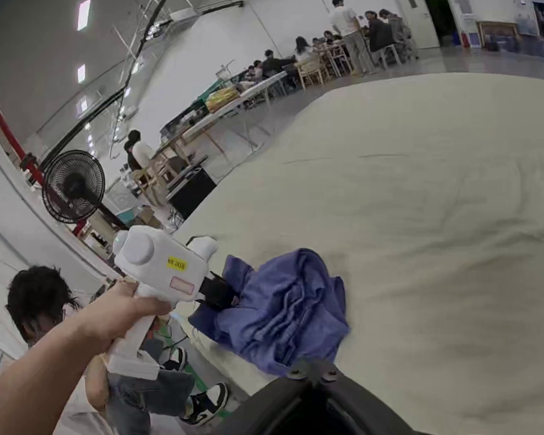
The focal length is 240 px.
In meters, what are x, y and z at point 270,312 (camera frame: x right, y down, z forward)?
(-0.005, 0.125, 0.293)

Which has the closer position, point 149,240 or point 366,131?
point 149,240

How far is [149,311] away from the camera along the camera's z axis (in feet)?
0.85

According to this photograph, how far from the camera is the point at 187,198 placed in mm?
1790

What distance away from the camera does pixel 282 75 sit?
1.31 metres

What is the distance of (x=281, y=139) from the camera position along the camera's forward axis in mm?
1018

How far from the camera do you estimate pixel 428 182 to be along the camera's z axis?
383 mm

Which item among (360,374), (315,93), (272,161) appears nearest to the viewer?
(360,374)

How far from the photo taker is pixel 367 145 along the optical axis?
0.60 m

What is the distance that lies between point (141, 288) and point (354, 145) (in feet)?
2.05

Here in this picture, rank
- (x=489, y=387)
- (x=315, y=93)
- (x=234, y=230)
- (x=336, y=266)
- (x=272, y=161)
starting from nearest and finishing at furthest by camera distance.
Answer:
1. (x=489, y=387)
2. (x=336, y=266)
3. (x=234, y=230)
4. (x=272, y=161)
5. (x=315, y=93)

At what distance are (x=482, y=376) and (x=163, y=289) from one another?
38.0 cm

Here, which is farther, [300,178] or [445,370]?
[300,178]

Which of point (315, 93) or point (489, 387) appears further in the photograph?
point (315, 93)

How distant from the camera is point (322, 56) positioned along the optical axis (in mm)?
4592

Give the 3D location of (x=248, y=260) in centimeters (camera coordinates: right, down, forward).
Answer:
(-5.2, 9.1, 50.5)

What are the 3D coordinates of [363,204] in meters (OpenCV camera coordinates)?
(0.177, -0.029, 0.437)

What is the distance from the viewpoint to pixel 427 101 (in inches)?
25.86

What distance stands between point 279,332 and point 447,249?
0.874 ft

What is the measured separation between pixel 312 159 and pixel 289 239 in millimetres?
325

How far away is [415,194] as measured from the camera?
14.98 inches

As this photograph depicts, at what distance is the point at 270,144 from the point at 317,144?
323mm

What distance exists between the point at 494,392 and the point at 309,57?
217.89 inches
